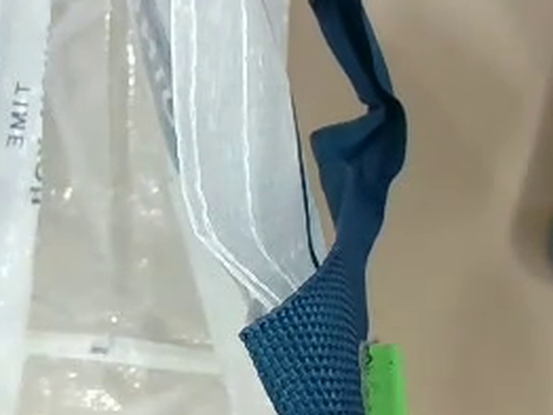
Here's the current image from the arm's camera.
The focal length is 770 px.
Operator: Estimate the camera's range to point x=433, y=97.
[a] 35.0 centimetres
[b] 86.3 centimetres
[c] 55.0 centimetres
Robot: [a] 35.0 centimetres
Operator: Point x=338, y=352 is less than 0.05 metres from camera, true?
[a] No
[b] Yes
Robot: [a] No
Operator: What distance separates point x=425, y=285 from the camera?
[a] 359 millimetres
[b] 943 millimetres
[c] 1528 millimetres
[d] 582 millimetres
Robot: [a] 359 millimetres
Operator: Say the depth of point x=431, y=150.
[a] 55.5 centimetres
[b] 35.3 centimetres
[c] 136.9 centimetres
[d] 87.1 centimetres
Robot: [b] 35.3 centimetres
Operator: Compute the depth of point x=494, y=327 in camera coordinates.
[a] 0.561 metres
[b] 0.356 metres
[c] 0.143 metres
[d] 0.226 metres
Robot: [b] 0.356 metres
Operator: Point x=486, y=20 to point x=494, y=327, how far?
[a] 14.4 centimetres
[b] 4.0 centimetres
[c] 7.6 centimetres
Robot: [a] 14.4 centimetres
